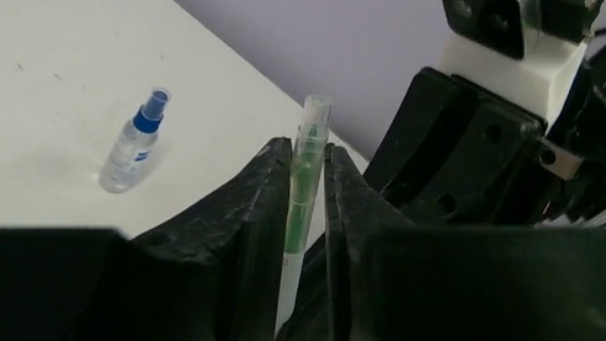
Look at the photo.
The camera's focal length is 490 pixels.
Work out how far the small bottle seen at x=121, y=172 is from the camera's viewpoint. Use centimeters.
About 45.4cm.
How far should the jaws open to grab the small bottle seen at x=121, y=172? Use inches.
I'd estimate 1.2in.
